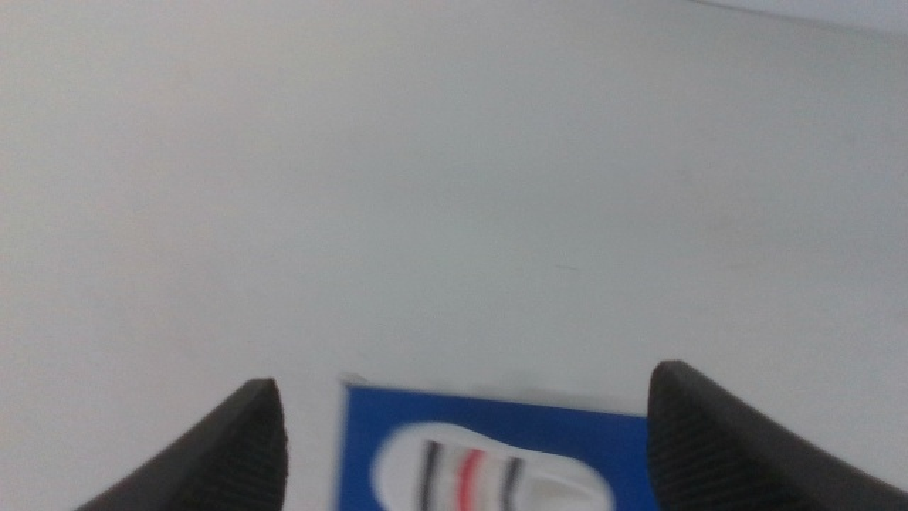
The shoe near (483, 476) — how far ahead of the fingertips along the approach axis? Moving straight along its axis, the tool tip reaches the level of the shoe near (483, 476) after 0.210 metres.
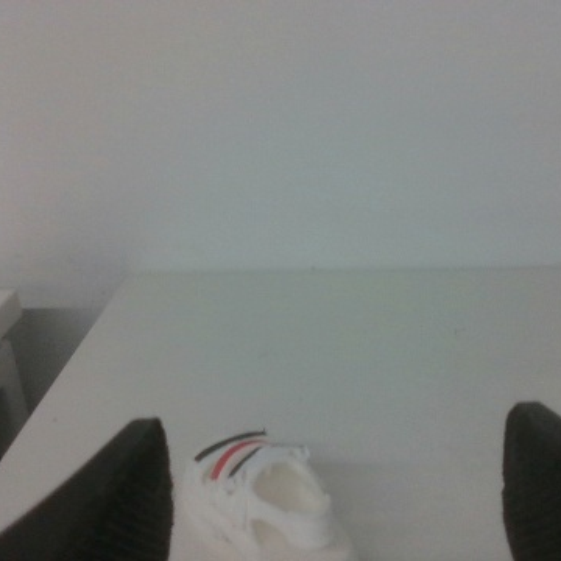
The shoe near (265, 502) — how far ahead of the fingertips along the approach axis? Moving straight along its axis, the tool tip reaches the level of the shoe near (265, 502) after 0.162 metres.
